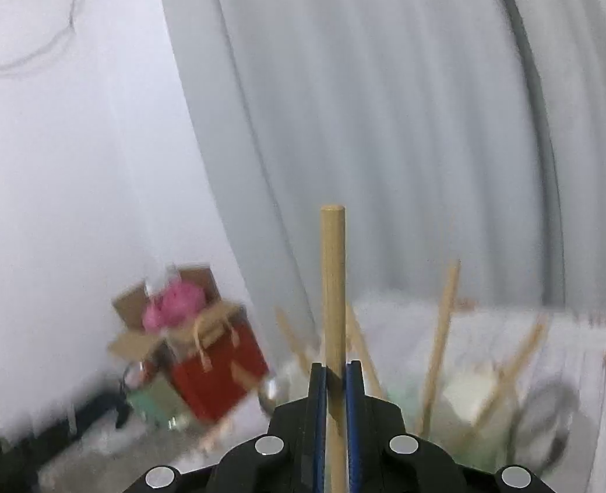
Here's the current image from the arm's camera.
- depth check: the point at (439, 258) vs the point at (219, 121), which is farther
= point at (219, 121)
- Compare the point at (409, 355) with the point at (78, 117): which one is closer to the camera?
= point at (409, 355)
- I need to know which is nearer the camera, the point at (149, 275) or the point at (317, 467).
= point at (317, 467)
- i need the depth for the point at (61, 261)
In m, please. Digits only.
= 1.229
